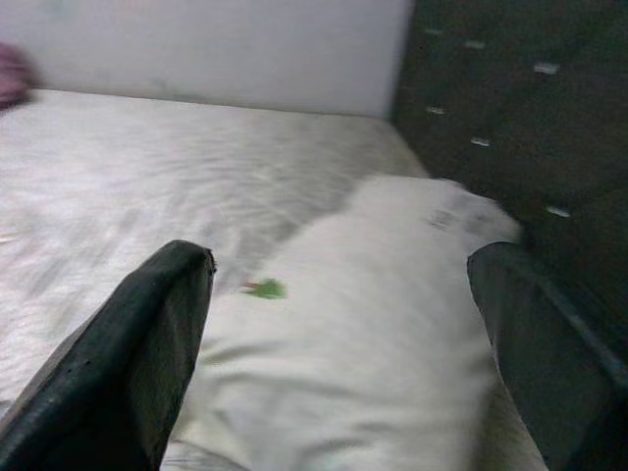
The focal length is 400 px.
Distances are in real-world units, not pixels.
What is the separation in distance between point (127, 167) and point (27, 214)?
24.7cm

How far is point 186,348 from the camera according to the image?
8.6 centimetres

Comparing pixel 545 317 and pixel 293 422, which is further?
pixel 293 422

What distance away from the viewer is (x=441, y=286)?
1.510 feet

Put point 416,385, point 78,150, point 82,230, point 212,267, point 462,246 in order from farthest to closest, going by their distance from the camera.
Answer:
1. point 78,150
2. point 82,230
3. point 462,246
4. point 416,385
5. point 212,267

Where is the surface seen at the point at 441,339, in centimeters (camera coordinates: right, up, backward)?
(13.0, -10.8, -40.6)

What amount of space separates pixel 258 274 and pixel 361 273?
12.8 centimetres

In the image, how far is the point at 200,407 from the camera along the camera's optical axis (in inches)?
16.93

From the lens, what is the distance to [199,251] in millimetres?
91

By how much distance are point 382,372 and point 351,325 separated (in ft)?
0.183

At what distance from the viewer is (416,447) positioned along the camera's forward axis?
1.104 feet

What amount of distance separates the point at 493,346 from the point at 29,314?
64.1 centimetres

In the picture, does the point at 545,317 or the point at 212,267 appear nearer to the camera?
the point at 545,317

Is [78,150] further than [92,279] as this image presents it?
Yes

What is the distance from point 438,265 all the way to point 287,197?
48.9 cm

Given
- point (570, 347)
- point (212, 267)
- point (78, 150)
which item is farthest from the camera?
point (78, 150)

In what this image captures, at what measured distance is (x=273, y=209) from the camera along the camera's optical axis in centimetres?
86.4

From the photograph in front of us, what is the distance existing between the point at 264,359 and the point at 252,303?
0.227 feet

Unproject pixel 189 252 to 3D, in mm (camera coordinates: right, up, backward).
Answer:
(-27, -4, -88)

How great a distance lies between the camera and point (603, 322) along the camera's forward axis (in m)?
0.066

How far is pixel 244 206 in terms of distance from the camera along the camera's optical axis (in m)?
0.859

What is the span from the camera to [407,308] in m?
0.424

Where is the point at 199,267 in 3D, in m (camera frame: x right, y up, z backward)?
(-0.026, -0.008, -0.091)
